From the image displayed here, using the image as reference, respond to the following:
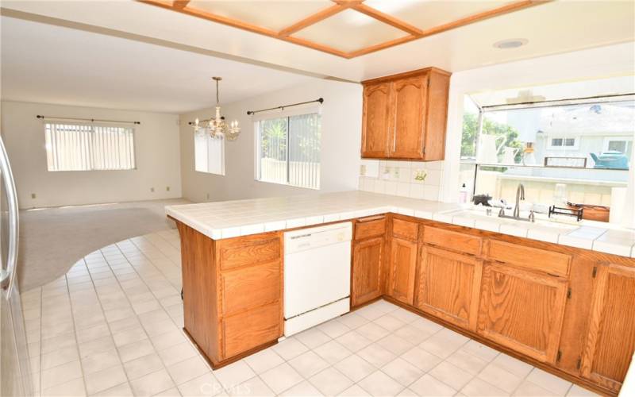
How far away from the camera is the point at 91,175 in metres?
7.77

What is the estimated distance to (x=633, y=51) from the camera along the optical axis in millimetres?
2176

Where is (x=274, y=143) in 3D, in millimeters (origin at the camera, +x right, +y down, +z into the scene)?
(-704, -898, 5340)

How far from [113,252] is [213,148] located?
3.53 m

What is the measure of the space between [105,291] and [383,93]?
10.7 feet

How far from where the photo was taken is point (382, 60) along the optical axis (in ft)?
8.73

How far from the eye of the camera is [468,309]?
2418mm

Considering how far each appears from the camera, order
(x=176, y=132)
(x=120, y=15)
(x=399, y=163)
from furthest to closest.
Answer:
(x=176, y=132) > (x=399, y=163) > (x=120, y=15)

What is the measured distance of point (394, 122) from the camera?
313cm

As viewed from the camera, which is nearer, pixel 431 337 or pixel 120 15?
pixel 120 15

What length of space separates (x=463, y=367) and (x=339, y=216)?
1.29m

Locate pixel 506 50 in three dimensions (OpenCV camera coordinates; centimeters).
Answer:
(134, -105, 232)

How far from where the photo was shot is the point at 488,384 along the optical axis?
1.96m

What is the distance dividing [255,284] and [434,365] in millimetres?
1266

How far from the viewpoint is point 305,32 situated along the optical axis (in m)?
2.18

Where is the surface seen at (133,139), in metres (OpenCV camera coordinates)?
(-4.60, -1.48, 8.20)

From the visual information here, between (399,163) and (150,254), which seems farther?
(150,254)

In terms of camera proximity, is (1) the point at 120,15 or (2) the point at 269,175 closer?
(1) the point at 120,15

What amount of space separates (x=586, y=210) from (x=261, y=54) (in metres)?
3.12

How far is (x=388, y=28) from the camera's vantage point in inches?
83.9

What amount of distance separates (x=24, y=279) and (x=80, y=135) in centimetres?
533

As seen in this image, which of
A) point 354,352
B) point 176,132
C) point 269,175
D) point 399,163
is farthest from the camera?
point 176,132

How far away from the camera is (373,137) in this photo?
132 inches
